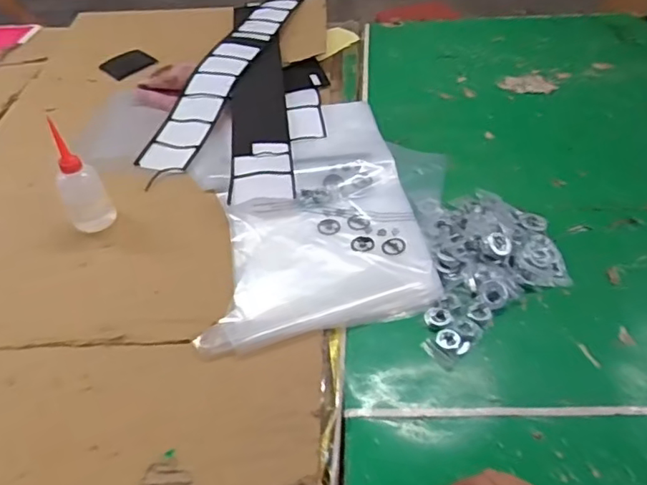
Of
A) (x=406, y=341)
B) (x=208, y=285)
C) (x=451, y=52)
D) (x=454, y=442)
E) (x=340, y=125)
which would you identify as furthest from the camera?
(x=451, y=52)

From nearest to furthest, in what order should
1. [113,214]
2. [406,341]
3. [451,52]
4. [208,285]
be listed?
[406,341]
[208,285]
[113,214]
[451,52]

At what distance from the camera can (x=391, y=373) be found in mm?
648

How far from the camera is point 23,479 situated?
59.1 centimetres

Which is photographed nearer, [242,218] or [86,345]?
[86,345]

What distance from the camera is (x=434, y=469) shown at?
1.834 feet

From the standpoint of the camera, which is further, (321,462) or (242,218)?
(242,218)

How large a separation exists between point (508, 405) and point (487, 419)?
0.137 feet

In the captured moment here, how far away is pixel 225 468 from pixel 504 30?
0.926m

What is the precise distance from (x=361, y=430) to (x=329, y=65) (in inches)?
30.52

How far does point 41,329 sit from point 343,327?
14.98 inches

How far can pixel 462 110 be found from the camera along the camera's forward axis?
3.266 feet

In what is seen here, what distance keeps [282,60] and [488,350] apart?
721 millimetres

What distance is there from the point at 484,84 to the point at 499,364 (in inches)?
23.98

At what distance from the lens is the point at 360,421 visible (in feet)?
2.000

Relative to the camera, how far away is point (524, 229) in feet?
2.481

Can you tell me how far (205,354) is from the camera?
0.675 m

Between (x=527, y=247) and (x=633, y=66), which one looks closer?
(x=527, y=247)

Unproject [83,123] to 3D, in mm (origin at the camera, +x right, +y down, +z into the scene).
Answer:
(-423, -211, 1016)

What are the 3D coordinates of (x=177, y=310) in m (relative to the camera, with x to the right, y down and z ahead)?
(-0.187, 0.087, 0.735)

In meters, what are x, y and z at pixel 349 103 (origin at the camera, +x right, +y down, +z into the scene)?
(0.048, -0.255, 1.023)

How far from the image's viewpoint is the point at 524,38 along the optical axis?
1051mm

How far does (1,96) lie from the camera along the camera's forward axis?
3.563ft
